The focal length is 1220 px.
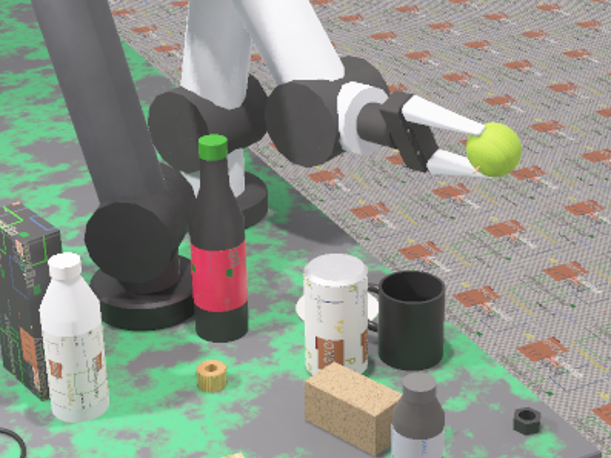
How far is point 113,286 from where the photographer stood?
4.594ft

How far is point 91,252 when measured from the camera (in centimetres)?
135.2

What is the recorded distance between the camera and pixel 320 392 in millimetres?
1193

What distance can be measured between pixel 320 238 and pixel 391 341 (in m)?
0.307

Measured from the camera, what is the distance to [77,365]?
120.0cm

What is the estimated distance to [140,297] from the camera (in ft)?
4.520

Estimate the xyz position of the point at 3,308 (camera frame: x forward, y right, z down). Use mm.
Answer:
(1267, -311, 81)

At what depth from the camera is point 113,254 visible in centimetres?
134.8

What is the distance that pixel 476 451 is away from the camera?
3.859 feet

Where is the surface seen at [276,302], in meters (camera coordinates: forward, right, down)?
(1.432, -0.034, 0.085)

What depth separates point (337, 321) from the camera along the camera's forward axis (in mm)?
1244

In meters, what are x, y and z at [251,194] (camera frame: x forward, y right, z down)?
(1.612, -0.071, -0.046)

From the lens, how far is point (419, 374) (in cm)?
109.6

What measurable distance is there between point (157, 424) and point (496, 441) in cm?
33.4

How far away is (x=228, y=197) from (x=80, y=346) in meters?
0.225
